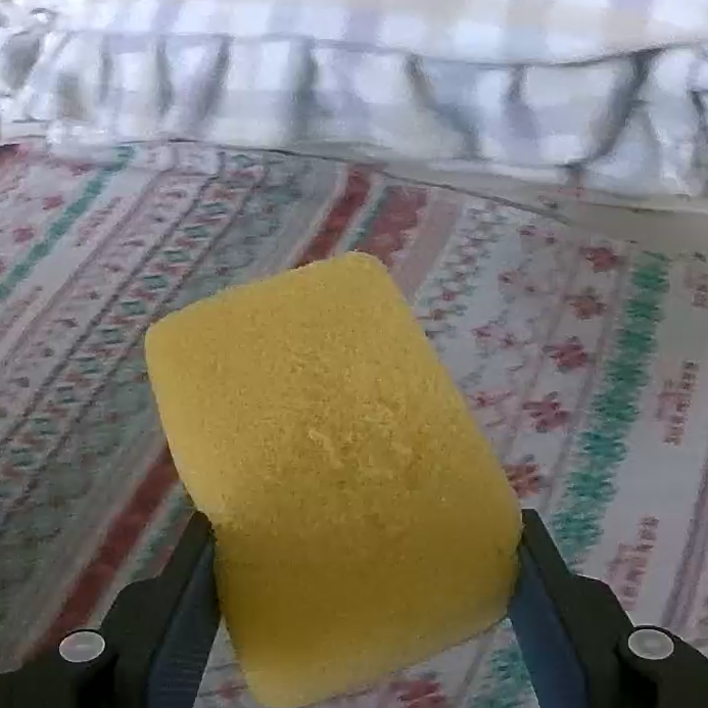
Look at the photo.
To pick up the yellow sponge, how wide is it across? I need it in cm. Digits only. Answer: 5.3
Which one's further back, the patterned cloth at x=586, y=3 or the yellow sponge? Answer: patterned cloth
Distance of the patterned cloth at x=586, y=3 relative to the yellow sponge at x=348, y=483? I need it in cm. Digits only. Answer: 19.7
